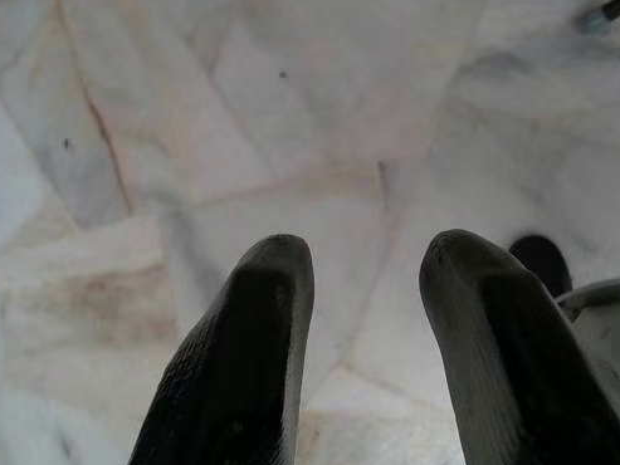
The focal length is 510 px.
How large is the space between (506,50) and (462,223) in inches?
8.80

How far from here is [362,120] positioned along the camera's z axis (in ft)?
2.220

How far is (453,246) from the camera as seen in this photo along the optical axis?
0.295 feet

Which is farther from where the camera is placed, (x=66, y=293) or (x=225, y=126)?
(x=66, y=293)

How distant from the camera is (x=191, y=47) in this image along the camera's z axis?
2.489 ft

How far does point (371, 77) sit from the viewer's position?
671 mm

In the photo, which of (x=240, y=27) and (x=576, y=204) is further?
(x=240, y=27)

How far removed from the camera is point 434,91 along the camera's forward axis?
2.128 feet

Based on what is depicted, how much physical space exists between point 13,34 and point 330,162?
0.607 meters

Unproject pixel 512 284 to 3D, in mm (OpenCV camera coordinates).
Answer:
(28, 7, 70)

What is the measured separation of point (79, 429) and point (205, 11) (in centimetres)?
69.0

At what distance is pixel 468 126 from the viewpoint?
2.096 ft

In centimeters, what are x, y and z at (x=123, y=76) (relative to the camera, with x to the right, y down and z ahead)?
(-29.1, -24.5, 80.2)

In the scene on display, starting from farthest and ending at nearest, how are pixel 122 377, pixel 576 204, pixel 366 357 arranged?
1. pixel 122 377
2. pixel 366 357
3. pixel 576 204

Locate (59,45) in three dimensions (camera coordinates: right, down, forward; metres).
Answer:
(-0.411, -0.307, 0.844)

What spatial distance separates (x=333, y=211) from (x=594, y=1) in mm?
413

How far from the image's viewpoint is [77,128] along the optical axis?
2.717 feet

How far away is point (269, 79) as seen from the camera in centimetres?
71.3

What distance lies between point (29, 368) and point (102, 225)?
28.7 centimetres

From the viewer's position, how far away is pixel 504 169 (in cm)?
62.9

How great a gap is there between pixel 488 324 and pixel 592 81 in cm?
65.1

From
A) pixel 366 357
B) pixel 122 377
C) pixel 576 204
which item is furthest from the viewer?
pixel 122 377
